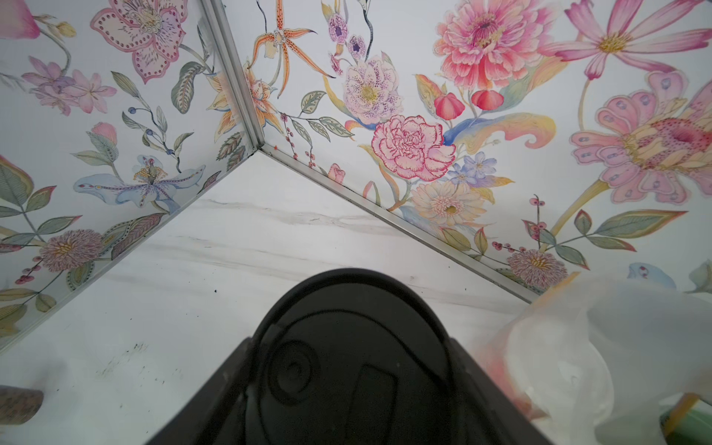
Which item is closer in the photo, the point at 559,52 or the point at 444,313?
the point at 559,52

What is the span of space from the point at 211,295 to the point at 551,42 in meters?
0.601

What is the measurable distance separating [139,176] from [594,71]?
2.498ft

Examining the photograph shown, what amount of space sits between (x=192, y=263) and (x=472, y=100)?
1.850ft

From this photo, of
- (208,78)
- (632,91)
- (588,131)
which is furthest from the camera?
(208,78)

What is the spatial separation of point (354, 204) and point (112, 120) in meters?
0.489

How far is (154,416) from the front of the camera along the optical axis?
36.2 centimetres

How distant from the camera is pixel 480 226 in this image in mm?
476

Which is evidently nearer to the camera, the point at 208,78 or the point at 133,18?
the point at 133,18

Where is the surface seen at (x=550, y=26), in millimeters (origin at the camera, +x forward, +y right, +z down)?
(263, 216, -184)

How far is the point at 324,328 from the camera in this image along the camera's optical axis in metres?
0.089

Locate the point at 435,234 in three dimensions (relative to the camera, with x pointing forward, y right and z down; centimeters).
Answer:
(55.3, 19.6, 4.4)

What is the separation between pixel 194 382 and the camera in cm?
38.6

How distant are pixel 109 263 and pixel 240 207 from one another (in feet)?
1.007

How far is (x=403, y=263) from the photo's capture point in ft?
1.634

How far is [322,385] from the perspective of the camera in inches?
3.23

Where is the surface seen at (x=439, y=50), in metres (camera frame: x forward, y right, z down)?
(0.337, 0.124, -0.205)

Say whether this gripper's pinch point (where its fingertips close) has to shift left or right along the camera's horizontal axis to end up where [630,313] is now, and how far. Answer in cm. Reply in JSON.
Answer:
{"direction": "right", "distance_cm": 24.4}

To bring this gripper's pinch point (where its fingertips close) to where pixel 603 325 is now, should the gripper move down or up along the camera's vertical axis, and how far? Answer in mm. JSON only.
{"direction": "down", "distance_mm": 49}

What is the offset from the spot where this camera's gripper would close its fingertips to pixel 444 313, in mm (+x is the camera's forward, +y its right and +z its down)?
(348, 173, 117)

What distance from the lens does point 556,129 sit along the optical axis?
0.316 meters

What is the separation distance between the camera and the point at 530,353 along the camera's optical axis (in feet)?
0.815

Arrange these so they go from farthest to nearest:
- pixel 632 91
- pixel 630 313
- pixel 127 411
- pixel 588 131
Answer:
1. pixel 127 411
2. pixel 588 131
3. pixel 632 91
4. pixel 630 313

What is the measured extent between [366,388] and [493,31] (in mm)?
368

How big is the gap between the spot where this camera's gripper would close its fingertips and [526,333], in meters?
0.260

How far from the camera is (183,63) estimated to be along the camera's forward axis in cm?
51.0

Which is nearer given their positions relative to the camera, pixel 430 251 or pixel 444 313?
pixel 444 313
